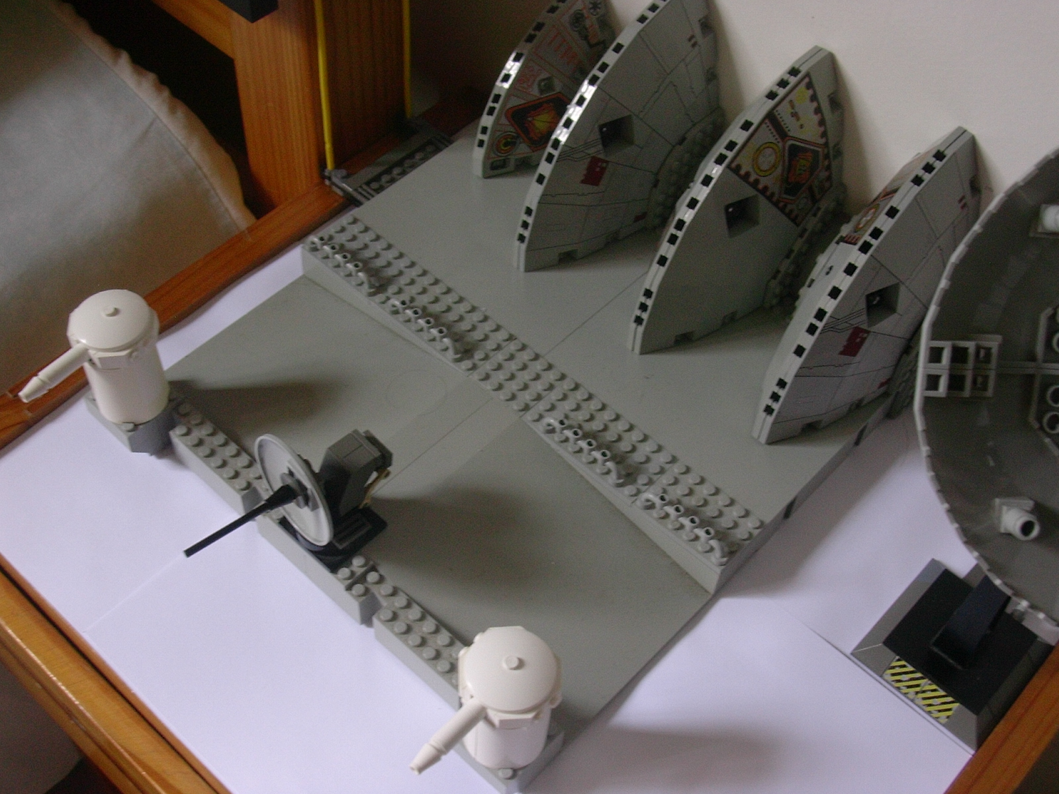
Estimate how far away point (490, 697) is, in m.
0.471
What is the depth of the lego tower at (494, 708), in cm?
48.9
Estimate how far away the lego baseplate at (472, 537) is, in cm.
59.2
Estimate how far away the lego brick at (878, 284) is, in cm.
58.7
